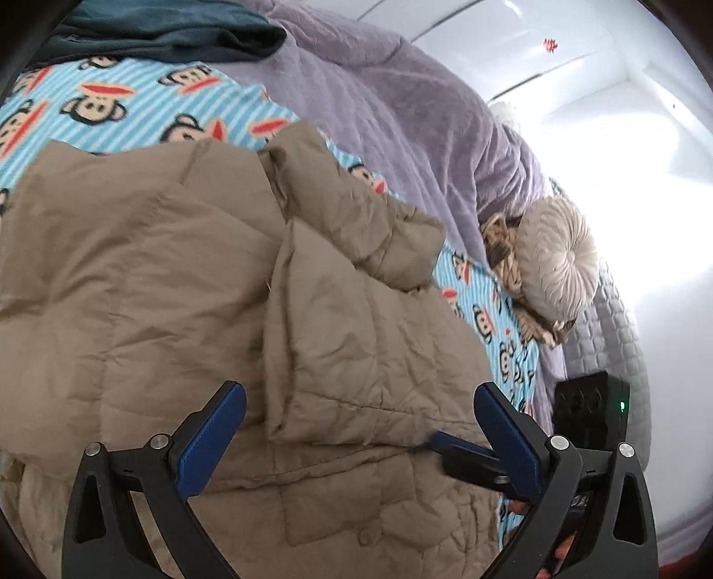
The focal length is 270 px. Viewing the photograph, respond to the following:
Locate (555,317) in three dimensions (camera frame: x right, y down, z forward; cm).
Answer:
(58.7, 3.7, 66.9)

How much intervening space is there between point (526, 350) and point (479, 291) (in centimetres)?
27.2

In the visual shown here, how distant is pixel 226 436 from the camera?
8.6 cm

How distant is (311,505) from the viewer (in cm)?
15.6

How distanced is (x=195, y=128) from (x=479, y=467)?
360 mm

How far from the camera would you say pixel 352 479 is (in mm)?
189

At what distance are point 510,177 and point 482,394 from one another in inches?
32.87

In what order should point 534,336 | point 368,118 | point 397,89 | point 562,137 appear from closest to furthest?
point 368,118
point 397,89
point 534,336
point 562,137

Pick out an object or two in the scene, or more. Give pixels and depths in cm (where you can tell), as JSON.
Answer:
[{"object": "round cushion", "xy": [562, 263], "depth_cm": 59.9}, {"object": "cartoon-monkey sheet", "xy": [134, 112]}, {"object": "bed", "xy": [602, 348]}, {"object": "purple blanket", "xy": [401, 112], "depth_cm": 57.8}]

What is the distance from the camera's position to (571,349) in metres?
0.905

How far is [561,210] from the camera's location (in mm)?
586

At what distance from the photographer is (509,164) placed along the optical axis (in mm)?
660

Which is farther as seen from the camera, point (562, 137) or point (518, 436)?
point (562, 137)

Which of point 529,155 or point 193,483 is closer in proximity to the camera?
point 193,483

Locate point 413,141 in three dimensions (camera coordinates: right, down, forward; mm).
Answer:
(136, -407, 591)

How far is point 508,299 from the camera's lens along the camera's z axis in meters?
0.671

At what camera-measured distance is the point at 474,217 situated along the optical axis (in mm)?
634

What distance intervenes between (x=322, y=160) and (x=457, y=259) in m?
0.411
